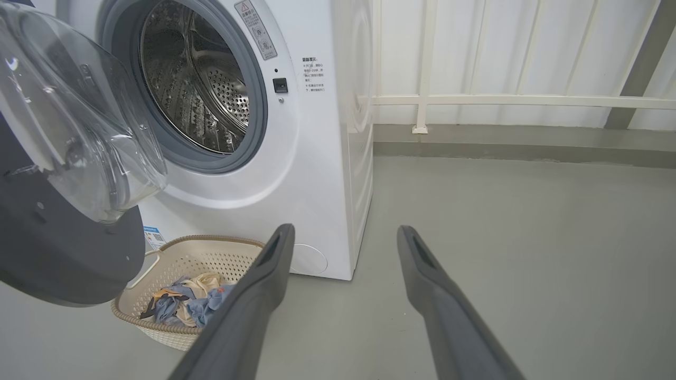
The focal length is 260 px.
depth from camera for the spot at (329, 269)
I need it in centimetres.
About 60.1 cm.
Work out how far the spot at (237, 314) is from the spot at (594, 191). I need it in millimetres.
About 1187 mm, straight-line.
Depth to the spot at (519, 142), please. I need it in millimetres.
About 1083 mm.
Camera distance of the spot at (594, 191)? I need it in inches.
That's 33.6 in.
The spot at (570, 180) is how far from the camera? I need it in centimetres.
Looks like 92.8 cm.
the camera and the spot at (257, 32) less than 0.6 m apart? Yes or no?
yes
